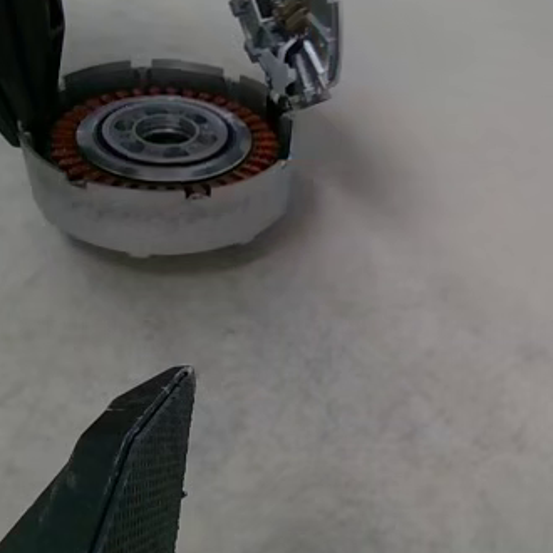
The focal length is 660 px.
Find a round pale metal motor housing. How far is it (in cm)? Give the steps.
Position in the image: (180, 183)
Endpoints: (25, 159), (289, 159)
Span in the image = 289 - 25 = 264 px
Real span ≈ 7.7 cm
Distance = focal length × real span / span in the image = 660 × 7.7 / 264 = 19.2 cm
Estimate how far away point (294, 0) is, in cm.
19.8
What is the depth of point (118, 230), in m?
0.187
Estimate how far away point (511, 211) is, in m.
0.246
